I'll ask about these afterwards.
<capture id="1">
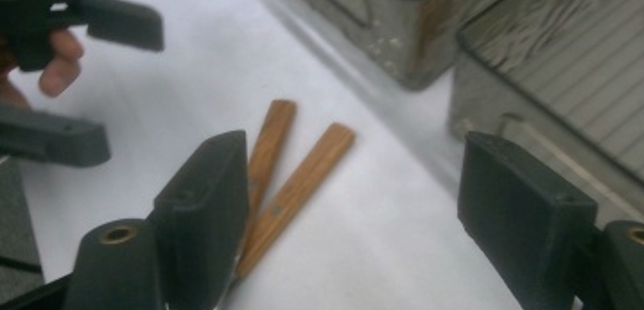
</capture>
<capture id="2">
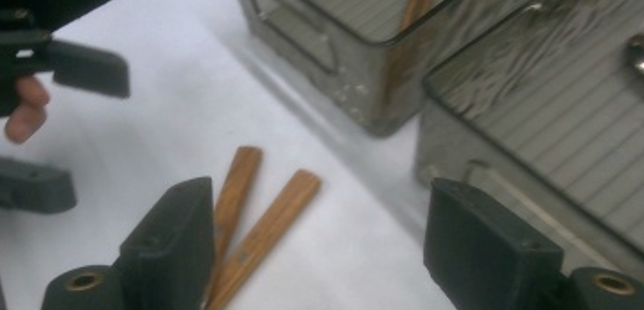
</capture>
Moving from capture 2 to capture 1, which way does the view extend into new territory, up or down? down
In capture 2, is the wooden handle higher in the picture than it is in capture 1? no
